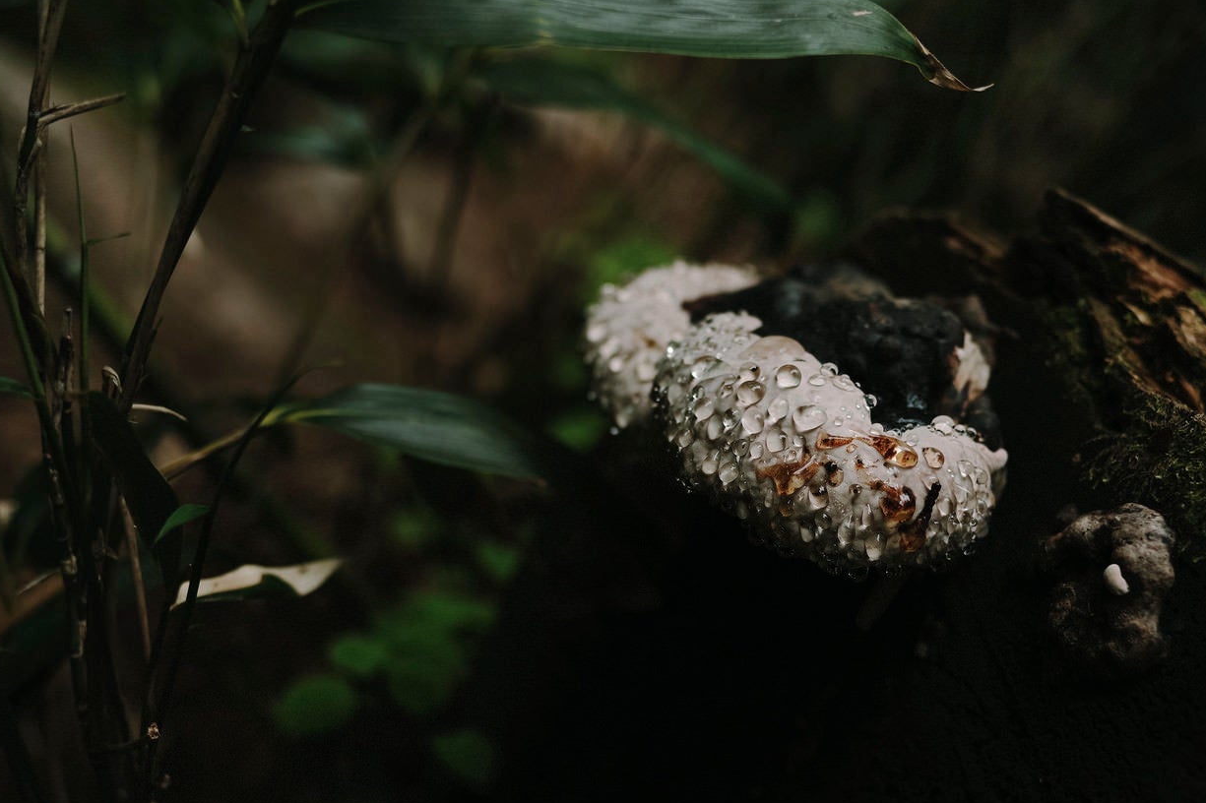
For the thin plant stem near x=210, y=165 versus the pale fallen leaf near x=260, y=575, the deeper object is the pale fallen leaf.
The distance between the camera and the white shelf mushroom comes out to 7.8 in.
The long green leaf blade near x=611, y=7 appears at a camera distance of 7.9 in.
